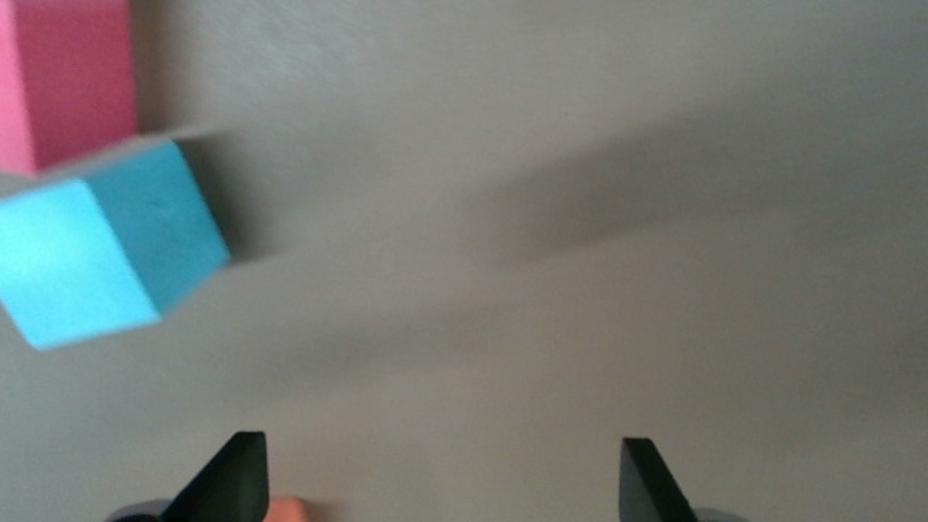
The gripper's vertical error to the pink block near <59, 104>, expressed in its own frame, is 11 centimetres up.
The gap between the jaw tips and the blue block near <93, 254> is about 16 centimetres.
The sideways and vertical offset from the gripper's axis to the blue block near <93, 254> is 13 centimetres left and 5 centimetres up.
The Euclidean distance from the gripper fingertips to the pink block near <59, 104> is 19 centimetres.
